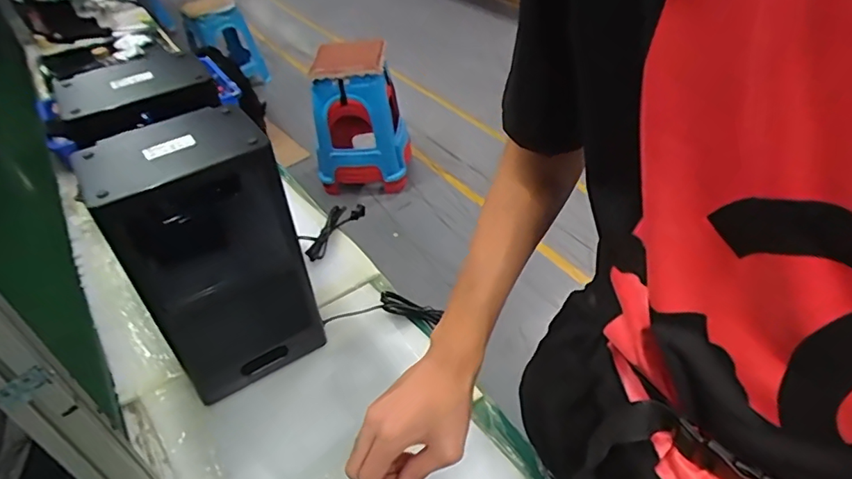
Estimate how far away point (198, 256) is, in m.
0.656
